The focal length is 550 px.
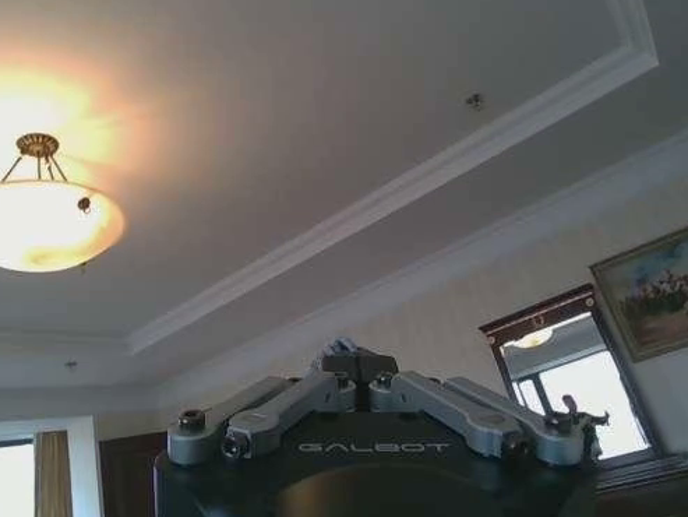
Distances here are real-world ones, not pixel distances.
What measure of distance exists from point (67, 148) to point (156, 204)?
58.8 cm

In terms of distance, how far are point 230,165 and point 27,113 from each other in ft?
2.851

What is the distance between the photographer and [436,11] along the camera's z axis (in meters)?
1.959

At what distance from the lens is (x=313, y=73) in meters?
2.087

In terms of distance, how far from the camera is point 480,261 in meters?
3.798

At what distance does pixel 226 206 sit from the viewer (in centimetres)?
281.6

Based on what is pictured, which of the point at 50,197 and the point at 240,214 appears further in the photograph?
the point at 240,214

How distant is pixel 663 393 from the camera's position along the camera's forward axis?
3077mm

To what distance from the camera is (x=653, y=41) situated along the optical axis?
2.266 meters

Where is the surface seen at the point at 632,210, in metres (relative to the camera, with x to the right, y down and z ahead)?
(1.733, -0.292, 3.303)

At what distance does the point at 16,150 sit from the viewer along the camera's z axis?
80.24 inches

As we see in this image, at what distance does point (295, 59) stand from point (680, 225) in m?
2.460

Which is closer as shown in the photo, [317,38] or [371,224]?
[317,38]

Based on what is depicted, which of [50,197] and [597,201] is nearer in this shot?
[50,197]

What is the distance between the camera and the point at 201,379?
5107mm

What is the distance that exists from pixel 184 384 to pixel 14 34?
4118mm

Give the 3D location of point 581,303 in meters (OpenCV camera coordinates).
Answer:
(1.429, 0.270, 3.339)

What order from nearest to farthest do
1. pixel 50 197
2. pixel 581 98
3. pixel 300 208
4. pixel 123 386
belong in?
pixel 50 197
pixel 581 98
pixel 300 208
pixel 123 386

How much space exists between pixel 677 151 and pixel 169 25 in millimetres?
2922

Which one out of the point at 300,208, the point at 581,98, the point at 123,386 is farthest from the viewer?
the point at 123,386

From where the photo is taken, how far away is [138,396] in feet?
17.029

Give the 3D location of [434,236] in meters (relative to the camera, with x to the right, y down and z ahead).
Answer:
(0.593, -0.147, 3.613)

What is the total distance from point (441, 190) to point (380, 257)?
831mm
